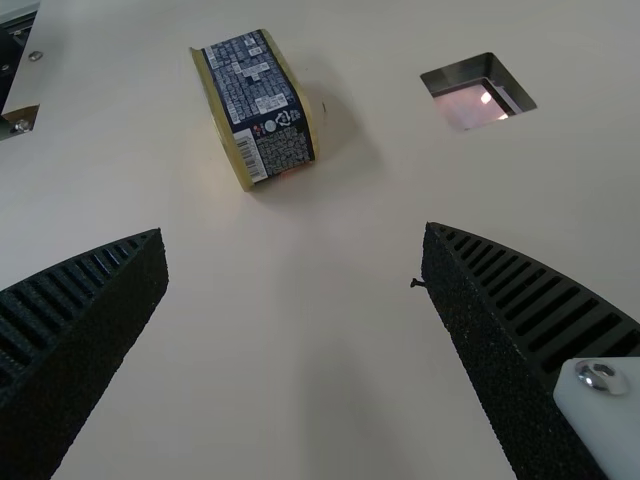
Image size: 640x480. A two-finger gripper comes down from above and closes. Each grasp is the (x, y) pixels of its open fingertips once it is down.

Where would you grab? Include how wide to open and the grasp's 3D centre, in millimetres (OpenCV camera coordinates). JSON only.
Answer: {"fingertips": [[205, 132], [313, 88]], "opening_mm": 73, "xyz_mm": [-39, -81, 248]}

